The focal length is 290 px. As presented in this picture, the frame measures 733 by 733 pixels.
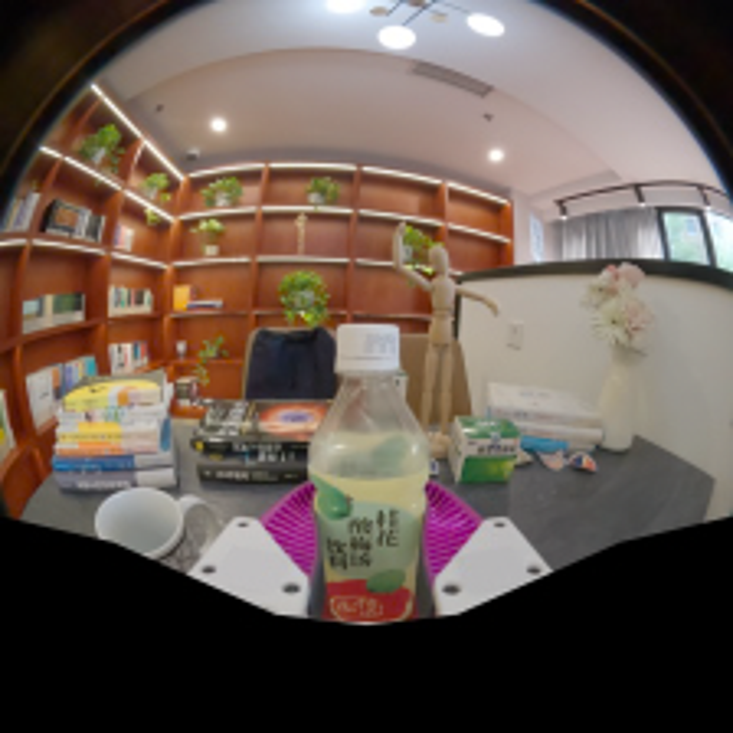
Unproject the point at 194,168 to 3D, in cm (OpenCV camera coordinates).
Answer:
(-161.5, -182.7, 176.9)

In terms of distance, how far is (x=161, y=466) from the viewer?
28.7 cm

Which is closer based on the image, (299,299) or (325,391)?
(325,391)

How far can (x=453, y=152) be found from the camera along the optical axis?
1.86m

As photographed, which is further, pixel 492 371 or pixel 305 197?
pixel 305 197

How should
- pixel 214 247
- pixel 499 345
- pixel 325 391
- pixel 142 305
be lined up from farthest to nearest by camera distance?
pixel 214 247 → pixel 142 305 → pixel 499 345 → pixel 325 391

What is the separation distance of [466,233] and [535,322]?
1995 mm

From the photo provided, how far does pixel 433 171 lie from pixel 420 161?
0.17 m

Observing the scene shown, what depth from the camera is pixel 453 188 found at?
224.8cm

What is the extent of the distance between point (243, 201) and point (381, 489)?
8.925 feet

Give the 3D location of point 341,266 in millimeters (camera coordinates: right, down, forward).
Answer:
(-225, -837, 2336)

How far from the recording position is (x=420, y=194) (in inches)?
92.33

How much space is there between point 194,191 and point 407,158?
2.03 metres

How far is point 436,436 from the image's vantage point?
46.0cm

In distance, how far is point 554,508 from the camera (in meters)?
0.28

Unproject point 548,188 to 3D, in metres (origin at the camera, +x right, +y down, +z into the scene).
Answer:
(1.863, -1.831, 2.056)

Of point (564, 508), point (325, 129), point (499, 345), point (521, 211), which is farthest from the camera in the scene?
point (521, 211)

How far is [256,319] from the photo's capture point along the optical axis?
7.569ft

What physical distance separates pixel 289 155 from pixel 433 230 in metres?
1.50

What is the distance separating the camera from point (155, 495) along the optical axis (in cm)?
15.0

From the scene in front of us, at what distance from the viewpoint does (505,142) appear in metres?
1.51

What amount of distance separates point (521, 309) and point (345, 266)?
1717mm

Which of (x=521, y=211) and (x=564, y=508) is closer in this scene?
(x=564, y=508)
